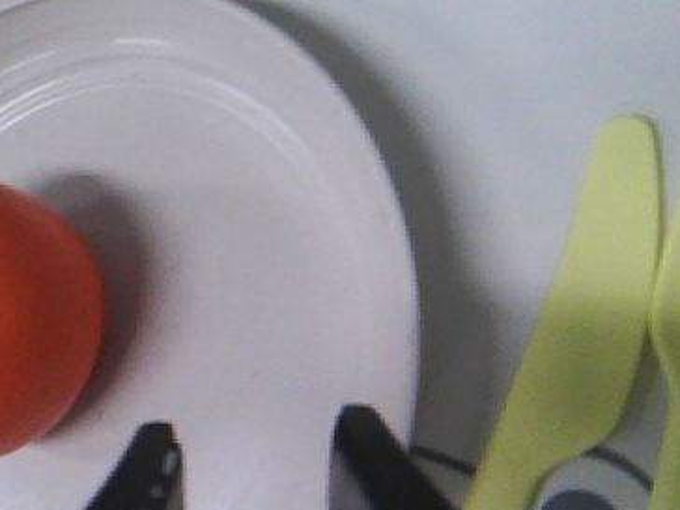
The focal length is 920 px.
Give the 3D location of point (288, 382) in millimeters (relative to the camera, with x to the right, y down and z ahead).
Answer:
(-13, 31, 224)

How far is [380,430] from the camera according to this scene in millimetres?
111

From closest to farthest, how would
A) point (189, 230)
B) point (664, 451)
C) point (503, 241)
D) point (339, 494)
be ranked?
1. point (339, 494)
2. point (664, 451)
3. point (503, 241)
4. point (189, 230)

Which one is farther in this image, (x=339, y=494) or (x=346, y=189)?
(x=346, y=189)

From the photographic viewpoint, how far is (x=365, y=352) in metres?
0.219

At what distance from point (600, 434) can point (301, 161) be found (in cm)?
9.6

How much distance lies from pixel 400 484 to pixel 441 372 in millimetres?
114

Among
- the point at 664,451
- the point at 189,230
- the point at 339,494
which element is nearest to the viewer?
the point at 339,494

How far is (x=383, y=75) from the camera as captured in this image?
234 millimetres

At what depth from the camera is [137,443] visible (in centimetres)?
11.1

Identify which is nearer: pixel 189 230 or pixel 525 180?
pixel 525 180

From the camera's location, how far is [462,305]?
21.4 cm

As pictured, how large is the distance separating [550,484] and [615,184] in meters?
0.065

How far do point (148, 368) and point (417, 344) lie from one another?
0.244 ft

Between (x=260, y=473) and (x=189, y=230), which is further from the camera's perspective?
(x=189, y=230)

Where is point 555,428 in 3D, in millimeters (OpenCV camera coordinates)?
(45, 36, 199)

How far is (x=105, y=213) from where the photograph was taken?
0.831 feet

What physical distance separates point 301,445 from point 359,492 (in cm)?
11.8

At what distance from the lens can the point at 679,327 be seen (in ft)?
0.637

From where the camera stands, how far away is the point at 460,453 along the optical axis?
0.207 metres

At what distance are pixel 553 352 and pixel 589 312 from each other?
0.011 meters

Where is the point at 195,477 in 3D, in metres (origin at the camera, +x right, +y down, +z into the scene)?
(-0.036, 0.055, 0.227)

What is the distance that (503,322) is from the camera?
21.0 cm
